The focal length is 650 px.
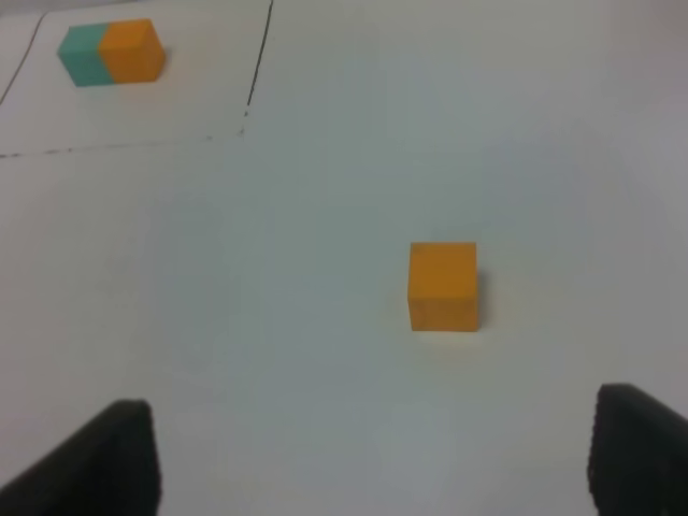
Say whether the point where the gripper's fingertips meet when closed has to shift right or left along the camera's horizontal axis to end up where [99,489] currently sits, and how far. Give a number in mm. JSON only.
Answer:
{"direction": "left", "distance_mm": 38}

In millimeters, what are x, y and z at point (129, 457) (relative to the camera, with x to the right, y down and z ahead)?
(-35, 32, 106)

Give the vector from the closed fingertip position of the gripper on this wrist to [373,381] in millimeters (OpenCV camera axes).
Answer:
(14, 42, 264)

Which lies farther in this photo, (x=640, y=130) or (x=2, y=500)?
(x=640, y=130)

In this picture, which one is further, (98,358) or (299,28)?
(299,28)

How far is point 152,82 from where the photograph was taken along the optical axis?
0.603m

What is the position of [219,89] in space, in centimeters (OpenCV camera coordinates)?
(-11.2, -15.0, 58.3)

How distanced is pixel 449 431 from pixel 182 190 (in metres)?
0.278

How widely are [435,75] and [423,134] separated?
7.4 centimetres

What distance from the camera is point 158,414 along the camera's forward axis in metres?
0.390

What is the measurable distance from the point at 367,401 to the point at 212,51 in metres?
0.396

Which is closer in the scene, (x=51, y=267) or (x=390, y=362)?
(x=390, y=362)

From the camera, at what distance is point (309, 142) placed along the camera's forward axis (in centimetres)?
52.4

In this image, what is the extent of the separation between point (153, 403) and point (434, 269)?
18.6cm

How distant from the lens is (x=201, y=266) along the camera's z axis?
458mm

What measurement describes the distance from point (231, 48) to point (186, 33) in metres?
0.060

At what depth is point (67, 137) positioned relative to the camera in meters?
0.569

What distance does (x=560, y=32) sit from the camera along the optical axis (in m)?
0.568

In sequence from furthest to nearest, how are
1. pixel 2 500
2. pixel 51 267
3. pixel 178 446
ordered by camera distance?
pixel 51 267
pixel 178 446
pixel 2 500

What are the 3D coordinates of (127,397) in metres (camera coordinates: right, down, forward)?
(-0.133, 0.084, 0.400)

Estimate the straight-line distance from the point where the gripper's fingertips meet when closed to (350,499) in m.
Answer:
0.243

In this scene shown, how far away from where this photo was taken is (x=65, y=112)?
591 millimetres

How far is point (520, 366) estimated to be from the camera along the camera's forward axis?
37.8 centimetres

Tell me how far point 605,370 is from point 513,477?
0.273 ft

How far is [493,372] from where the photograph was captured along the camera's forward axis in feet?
1.239

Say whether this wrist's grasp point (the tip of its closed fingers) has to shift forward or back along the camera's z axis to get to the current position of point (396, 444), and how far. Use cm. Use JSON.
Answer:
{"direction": "forward", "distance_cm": 23.9}

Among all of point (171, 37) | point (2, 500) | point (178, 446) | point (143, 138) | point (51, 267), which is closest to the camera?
point (2, 500)
